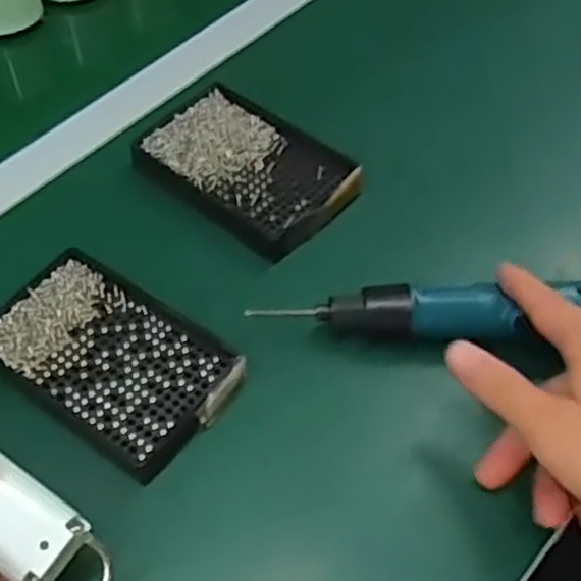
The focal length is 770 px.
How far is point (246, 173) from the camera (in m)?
0.520
